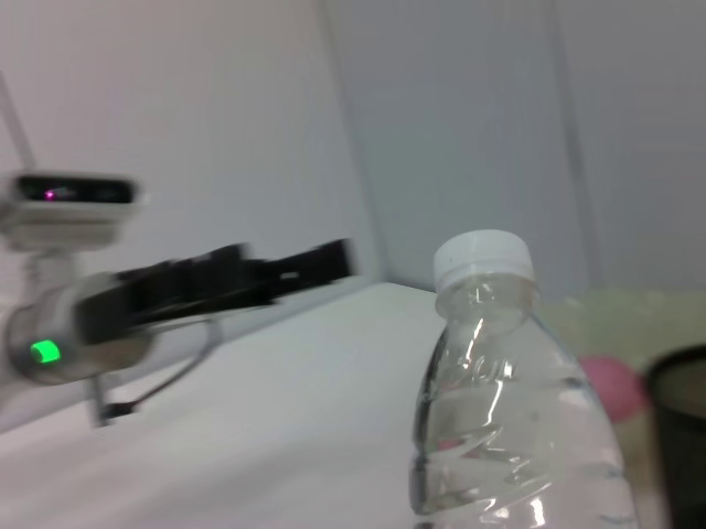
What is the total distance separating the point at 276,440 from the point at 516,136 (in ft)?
1.20

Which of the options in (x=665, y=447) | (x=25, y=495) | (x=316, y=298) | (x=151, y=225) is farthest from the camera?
(x=316, y=298)

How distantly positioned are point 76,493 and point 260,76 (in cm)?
51.8

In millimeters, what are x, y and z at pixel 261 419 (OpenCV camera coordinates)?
(-94, 146, 638)

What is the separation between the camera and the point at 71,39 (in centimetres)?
72.8

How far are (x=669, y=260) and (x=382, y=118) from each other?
0.42m

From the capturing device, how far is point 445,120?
29.23 inches

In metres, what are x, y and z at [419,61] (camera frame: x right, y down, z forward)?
(0.066, -0.227, 0.744)

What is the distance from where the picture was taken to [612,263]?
60.5 centimetres

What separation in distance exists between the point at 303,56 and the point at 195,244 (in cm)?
27.7

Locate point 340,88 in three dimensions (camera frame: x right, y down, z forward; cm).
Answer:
(-2.7, -23.7, 89.3)

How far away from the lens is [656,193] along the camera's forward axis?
54.1 centimetres

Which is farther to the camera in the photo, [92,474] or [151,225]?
[151,225]

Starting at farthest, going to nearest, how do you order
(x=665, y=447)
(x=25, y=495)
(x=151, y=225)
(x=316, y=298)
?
(x=316, y=298) → (x=151, y=225) → (x=25, y=495) → (x=665, y=447)

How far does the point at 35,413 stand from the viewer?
0.77 metres

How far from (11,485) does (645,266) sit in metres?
0.60

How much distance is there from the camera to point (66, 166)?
746 mm

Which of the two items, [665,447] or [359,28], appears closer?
[665,447]

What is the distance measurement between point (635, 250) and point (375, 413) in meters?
0.27

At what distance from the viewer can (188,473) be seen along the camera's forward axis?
0.57 m

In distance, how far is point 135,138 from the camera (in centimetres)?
77.6

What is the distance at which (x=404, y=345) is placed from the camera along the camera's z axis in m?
0.74

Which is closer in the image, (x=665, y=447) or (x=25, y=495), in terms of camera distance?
(x=665, y=447)
